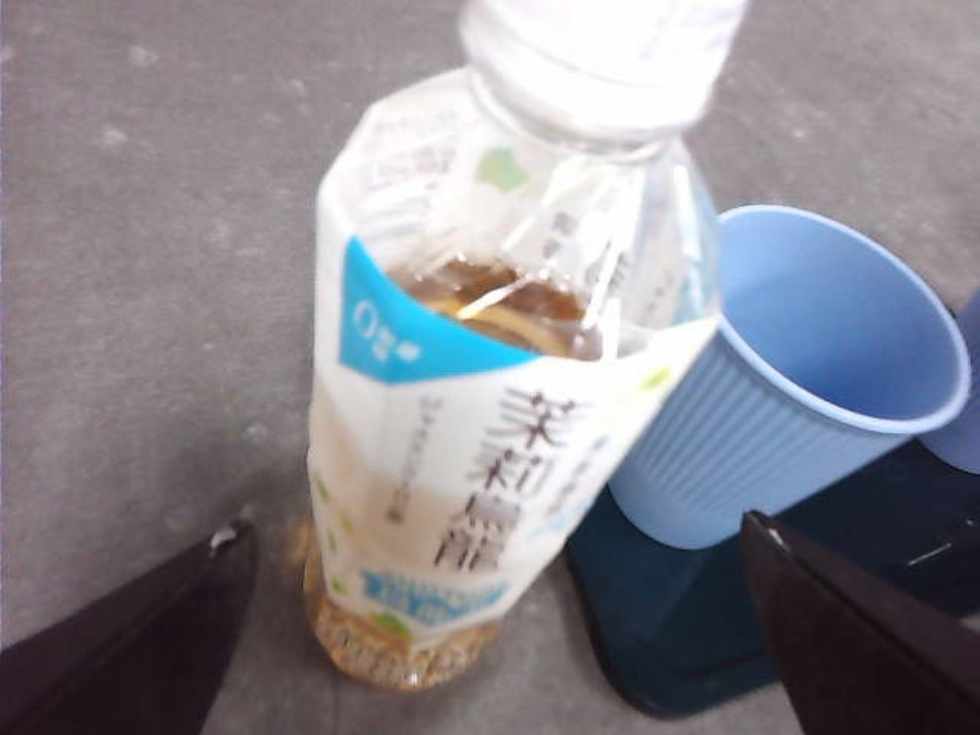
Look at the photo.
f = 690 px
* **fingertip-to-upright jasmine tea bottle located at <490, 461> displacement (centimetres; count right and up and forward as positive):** (0, 2, -1)
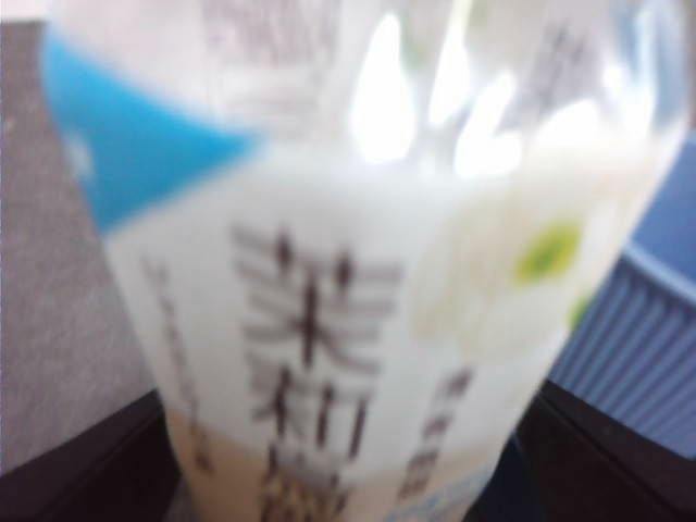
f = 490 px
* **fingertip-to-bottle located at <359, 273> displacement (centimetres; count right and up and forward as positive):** (0, 3, -1)
